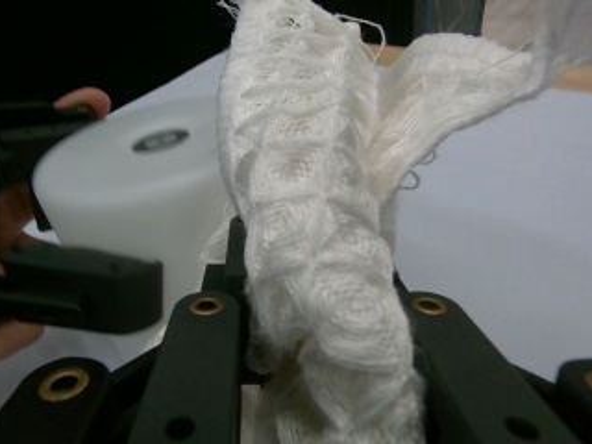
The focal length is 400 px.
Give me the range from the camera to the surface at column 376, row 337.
Roughly 0.064 m.
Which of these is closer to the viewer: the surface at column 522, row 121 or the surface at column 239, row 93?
The closer one is the surface at column 239, row 93.
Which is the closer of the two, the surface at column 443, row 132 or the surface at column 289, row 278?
It looks like the surface at column 289, row 278 is nearer.
